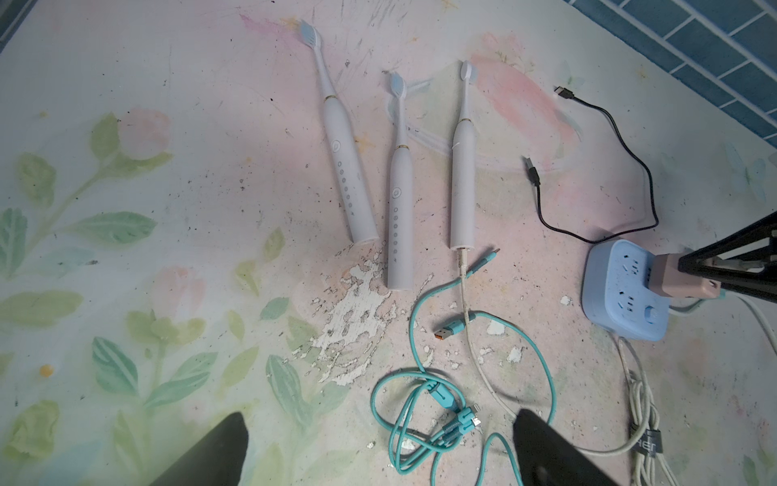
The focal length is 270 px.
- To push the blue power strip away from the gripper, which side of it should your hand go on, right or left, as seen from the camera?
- left
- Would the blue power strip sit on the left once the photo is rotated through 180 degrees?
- yes
